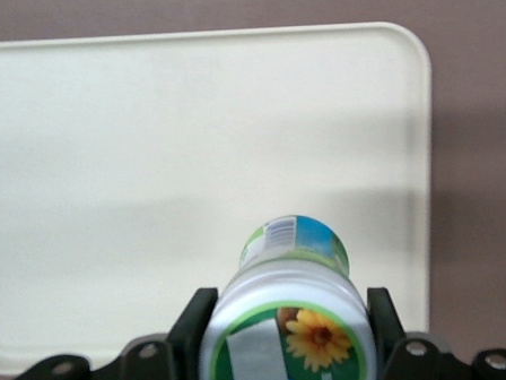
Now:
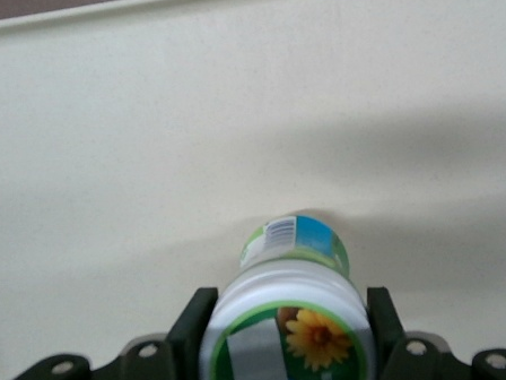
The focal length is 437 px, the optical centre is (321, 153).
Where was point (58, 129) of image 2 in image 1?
[28, 118]
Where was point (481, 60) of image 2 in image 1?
[314, 102]
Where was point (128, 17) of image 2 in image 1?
[80, 49]
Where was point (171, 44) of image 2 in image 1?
[108, 70]
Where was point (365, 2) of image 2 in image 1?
[239, 57]
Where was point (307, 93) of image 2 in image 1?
[198, 112]
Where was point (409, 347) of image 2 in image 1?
on the gripper
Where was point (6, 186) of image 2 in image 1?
out of view
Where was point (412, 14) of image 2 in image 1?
[270, 67]
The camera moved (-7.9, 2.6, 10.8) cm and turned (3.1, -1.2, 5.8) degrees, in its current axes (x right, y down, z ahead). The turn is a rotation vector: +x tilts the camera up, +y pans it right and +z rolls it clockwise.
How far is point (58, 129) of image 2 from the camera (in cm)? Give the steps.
Match in image 1: (28, 118)
Lens distortion: small
Corrected for the turn = (28, 118) rotated by (-3.1, 1.2, -5.8) degrees = (41, 171)
Disparity in y = 171 − 129 = 42 px
Pixels from centre = 171 − 153 = 18 px
Depth = (focal length × move down − pixels from centre × move ahead) / disparity = (437 × 2.6 − 18 × 10.8) / 42 = (1136.2 − 194.4) / 42 = 941.8 / 42 = 22.4 cm
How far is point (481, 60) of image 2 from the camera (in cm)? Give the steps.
Match in image 1: (314, 102)
Lens distortion: small
Corrected for the turn = (314, 102) rotated by (-3.1, 1.2, -5.8) degrees = (319, 126)
Disparity in x = 319 − 481 = -162 px
Pixels from centre = 319 − 321 = -2 px
Depth = (focal length × move right − pixels from centre × move ahead) / disparity = (437 × (-7.9) − (-2) × 10.8) / (-162) = (-3452.3 − (-21.6)) / (-162) = -3430.7 / (-162) = 21.2 cm
